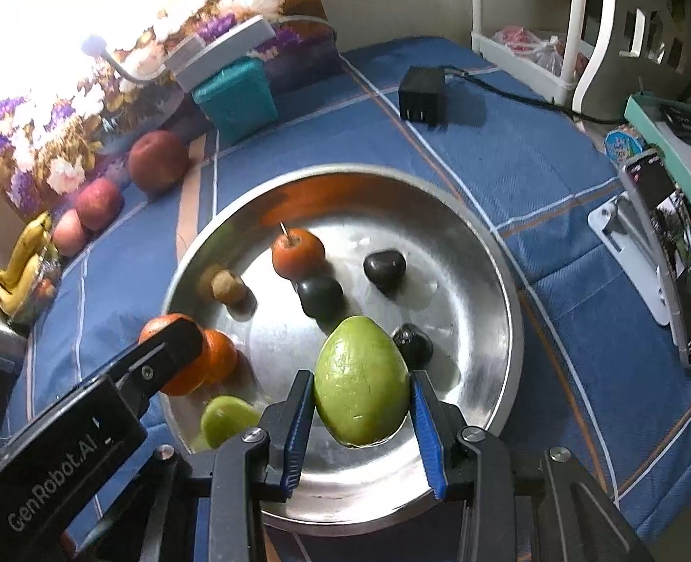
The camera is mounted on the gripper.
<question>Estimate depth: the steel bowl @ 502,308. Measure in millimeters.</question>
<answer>144 millimeters</answer>
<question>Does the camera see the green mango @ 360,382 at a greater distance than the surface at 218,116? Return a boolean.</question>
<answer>false</answer>
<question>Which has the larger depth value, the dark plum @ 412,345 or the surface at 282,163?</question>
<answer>the surface at 282,163</answer>
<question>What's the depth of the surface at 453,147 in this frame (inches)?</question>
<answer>9.3 inches</answer>
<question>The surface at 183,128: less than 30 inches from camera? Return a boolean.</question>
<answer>true</answer>
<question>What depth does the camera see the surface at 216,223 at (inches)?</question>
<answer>8.4 inches</answer>
